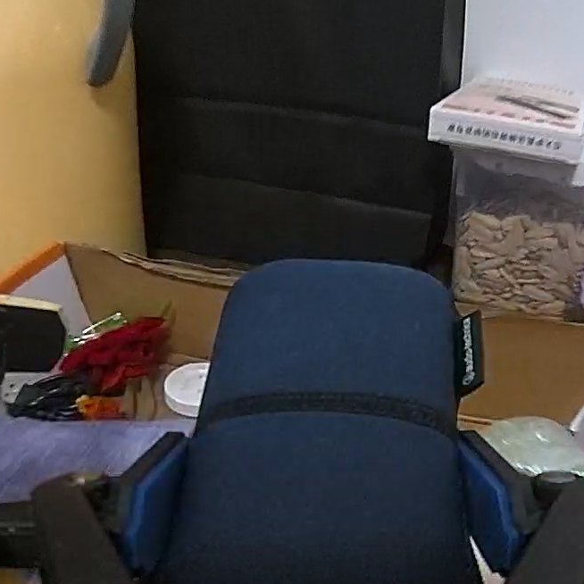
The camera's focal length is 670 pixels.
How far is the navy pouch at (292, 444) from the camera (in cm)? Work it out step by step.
Actual span ≈ 5.1 cm
Edge pixels: (189, 446), (459, 441)
Span in the image = √((459 - 189)² + (446 - 441)²) = 270 px
Distance from the camera = focal length × actual span / span in the image = 670 × 5.1 / 270 = 12.7 cm
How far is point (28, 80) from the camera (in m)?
0.374
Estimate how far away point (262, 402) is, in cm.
12.6
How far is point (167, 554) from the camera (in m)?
0.105
